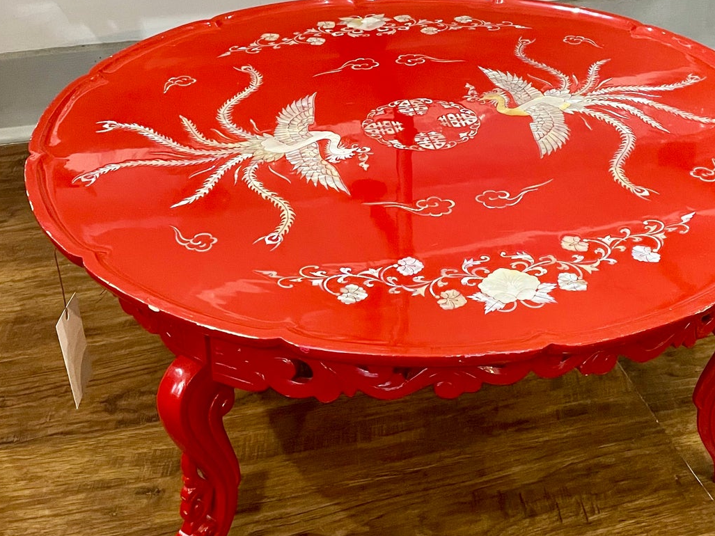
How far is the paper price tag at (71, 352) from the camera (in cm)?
120.0
